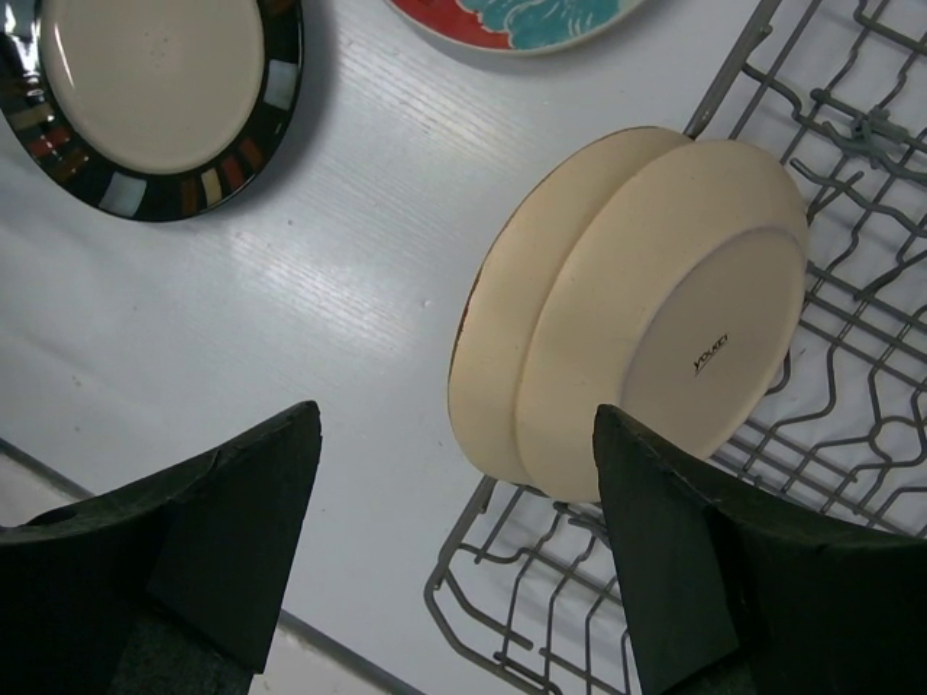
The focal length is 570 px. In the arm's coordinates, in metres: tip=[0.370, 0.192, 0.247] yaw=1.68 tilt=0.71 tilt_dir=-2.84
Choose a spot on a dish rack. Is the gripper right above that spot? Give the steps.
Dish rack: at (855, 362)
Where the gripper would land: (498, 349)
Error right in the picture ≈ 0.204 m
Error up in the picture ≈ -0.028 m
Picture right, in the arm's axes = (cos(yaw), sin(yaw)) = (cos(1.68), sin(1.68)) = (-0.109, 0.994)
Picture up, in the arm's axes = (-sin(yaw), cos(yaw)) = (-0.994, -0.109)
Move = error right × picture right + error up × picture up = 0.204 × (-0.109, 0.994) + (-0.028) × (-0.994, -0.109) = (0.006, 0.206) m
Target = tip + move = (0.370, 0.192) + (0.006, 0.206) = (0.376, 0.398) m
Length of the move = √(0.006² + 0.206²) = 0.206 m
Lined up (within 0.02 m)? 0.206 ≥ 0.02, so no
